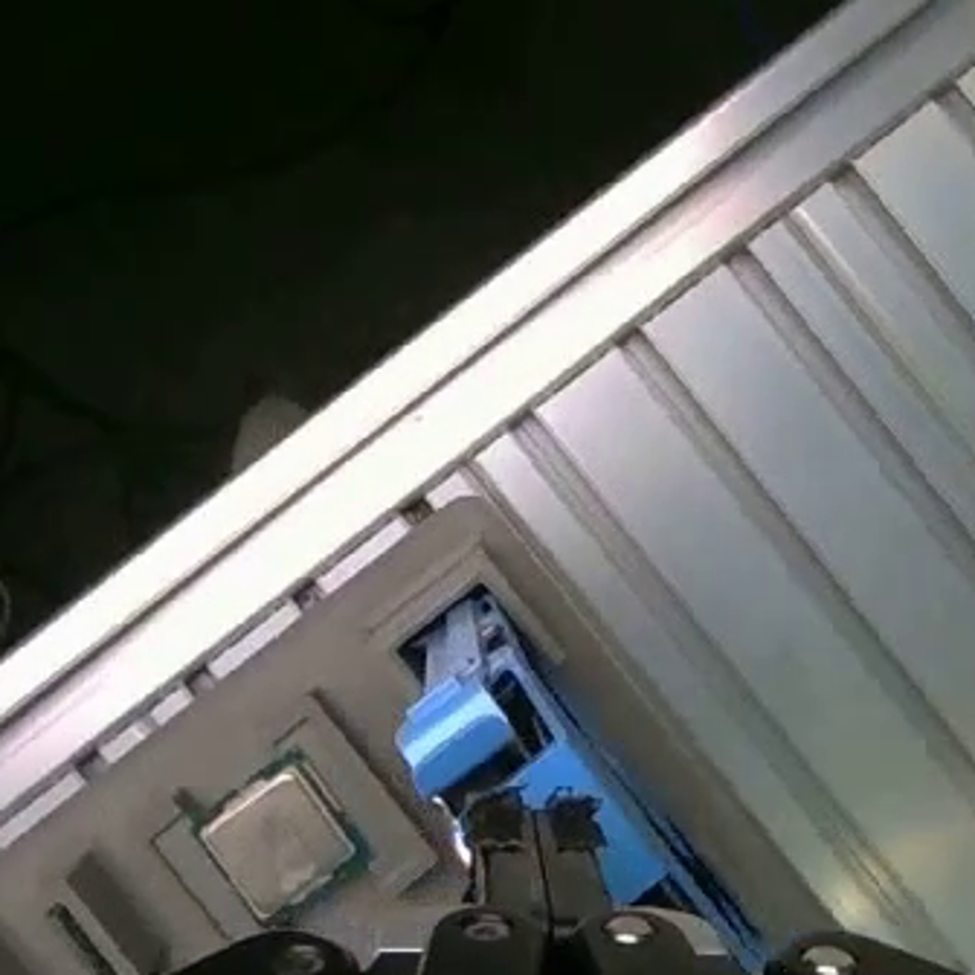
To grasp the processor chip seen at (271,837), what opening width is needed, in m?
approximately 0.03 meters
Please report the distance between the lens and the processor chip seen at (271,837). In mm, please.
approximately 309 millimeters
